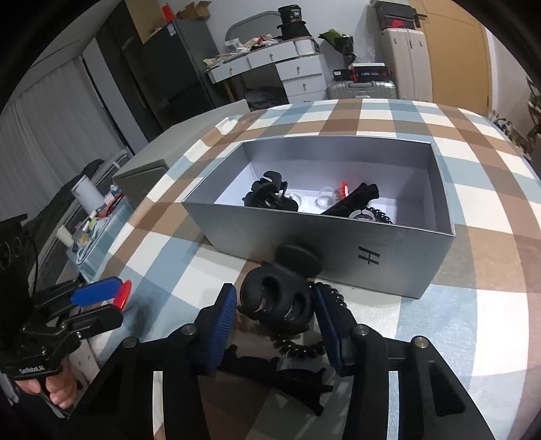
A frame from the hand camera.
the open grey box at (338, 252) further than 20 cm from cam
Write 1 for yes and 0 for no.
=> 0
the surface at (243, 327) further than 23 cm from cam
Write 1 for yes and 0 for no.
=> 0
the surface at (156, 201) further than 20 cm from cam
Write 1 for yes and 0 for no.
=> 1
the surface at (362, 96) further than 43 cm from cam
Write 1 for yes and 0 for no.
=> 1
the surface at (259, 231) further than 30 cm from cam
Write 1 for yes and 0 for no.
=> 0
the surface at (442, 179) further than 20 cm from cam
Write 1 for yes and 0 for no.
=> 0
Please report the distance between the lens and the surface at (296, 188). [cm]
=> 21.6
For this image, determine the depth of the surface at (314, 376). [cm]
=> 10.1
